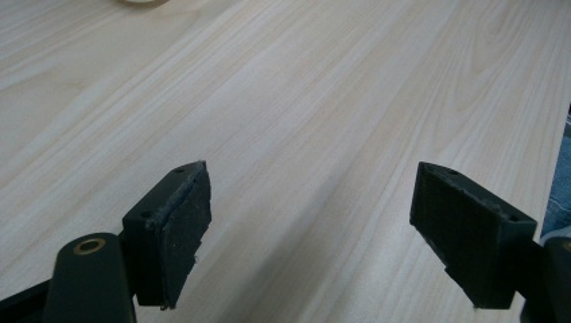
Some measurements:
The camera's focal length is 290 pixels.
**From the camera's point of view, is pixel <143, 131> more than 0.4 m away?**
no

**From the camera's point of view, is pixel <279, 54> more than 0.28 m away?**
no

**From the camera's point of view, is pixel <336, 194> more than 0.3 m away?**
no

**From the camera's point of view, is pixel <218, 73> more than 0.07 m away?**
yes

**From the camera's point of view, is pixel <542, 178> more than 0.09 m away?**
yes

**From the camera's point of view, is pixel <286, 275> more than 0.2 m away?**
no

